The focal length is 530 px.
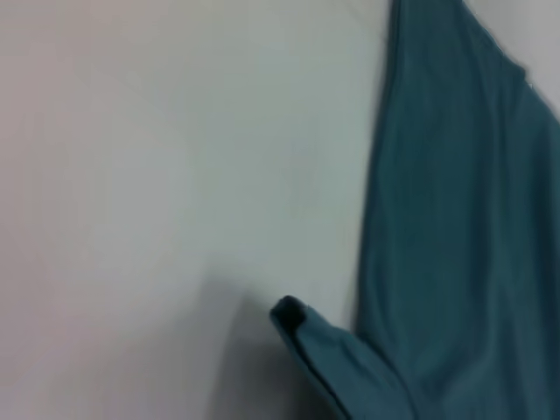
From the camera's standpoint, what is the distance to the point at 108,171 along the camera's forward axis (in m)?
0.231

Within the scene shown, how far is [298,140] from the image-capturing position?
1.048ft

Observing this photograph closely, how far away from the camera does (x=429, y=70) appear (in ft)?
1.495

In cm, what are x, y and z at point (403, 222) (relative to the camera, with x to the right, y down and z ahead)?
(8.8, 0.6, 36.1)

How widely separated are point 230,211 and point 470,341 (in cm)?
19.1

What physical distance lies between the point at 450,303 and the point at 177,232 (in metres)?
0.204

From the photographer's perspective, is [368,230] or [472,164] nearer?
[368,230]

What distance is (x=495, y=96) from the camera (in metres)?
0.533

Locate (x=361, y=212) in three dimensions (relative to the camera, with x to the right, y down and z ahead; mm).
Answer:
(56, -1, 338)

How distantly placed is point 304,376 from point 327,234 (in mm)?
84

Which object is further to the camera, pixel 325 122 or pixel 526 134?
pixel 526 134

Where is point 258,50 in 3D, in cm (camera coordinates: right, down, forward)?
(-0.9, -9.8, 32.2)

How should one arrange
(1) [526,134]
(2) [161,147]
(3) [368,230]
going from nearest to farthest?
(2) [161,147] < (3) [368,230] < (1) [526,134]

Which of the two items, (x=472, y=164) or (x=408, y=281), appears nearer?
(x=408, y=281)

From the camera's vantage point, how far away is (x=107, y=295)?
0.703 feet

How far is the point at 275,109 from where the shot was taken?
0.314m

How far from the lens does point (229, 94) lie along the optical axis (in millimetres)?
294

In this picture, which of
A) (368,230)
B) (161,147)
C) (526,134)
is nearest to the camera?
(161,147)

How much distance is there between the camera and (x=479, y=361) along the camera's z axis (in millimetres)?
347

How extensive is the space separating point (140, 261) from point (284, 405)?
0.099 metres

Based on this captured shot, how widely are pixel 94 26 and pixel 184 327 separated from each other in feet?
0.473

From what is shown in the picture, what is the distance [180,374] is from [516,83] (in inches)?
20.04

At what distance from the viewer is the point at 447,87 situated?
0.469 meters
